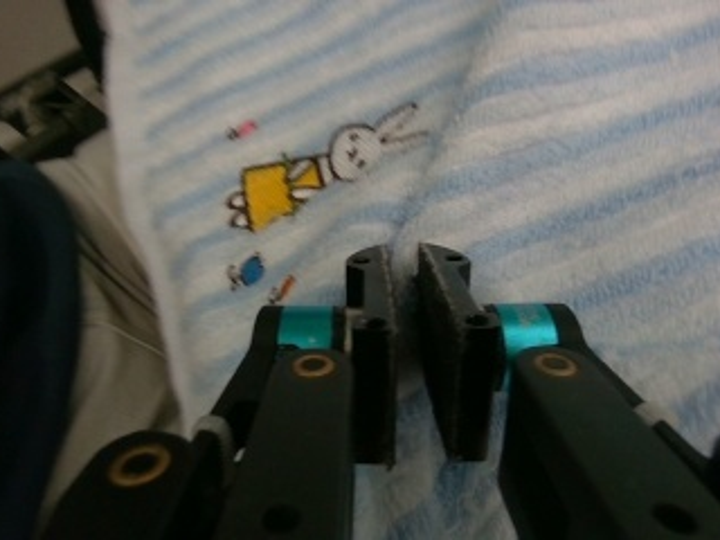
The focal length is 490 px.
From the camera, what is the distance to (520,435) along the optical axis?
2.56 inches

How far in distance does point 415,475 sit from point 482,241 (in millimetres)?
55

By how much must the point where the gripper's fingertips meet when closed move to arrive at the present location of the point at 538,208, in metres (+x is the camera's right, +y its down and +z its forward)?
(0.036, -0.021, 0.007)

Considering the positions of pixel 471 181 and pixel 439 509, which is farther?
pixel 471 181

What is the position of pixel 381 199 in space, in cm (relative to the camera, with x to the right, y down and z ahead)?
(0.6, -1.9, 13.3)

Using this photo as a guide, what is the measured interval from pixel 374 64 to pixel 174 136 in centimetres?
7.1

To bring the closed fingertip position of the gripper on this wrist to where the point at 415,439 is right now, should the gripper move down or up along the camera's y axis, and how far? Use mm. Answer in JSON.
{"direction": "down", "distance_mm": 25}

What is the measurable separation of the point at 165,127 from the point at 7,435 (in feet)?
0.565

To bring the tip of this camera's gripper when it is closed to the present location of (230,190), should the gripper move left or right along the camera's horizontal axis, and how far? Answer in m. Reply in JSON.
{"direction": "left", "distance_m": 0.047}

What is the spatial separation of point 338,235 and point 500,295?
4.3cm

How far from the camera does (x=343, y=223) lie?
129 millimetres

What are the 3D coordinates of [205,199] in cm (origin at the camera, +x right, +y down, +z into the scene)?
(-4.7, -2.2, 14.9)

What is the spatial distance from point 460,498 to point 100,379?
0.237m

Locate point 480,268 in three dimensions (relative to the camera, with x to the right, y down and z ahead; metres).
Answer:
(0.027, 0.000, 0.112)

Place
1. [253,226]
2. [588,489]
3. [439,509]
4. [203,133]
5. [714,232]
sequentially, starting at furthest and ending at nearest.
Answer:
[203,133]
[253,226]
[714,232]
[439,509]
[588,489]

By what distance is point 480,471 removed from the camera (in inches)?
3.43

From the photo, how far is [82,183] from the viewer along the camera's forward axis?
1.144 feet

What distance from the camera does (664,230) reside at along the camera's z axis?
0.369ft

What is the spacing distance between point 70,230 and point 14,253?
0.134 ft

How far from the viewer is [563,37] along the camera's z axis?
0.444 feet

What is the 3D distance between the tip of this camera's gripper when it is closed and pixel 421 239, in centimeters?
1.6

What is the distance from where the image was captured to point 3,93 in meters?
1.182

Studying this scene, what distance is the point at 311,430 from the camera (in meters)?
0.055

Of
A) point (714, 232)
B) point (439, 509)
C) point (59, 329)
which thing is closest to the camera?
point (439, 509)

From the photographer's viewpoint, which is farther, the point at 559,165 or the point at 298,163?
the point at 298,163

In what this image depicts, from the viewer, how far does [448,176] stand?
127 mm
